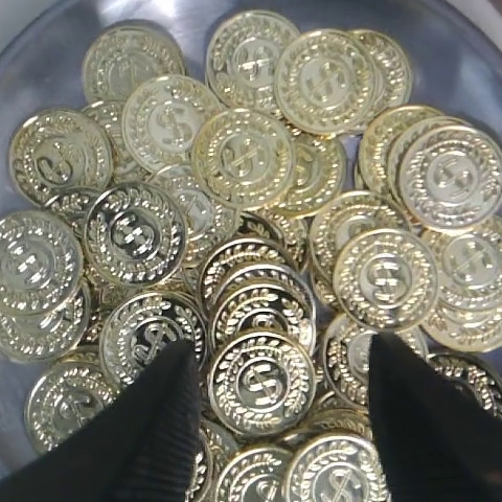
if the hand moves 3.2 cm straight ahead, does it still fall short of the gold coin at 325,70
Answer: Yes
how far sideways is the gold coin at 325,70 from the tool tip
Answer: Best guess: 1.6 cm right.
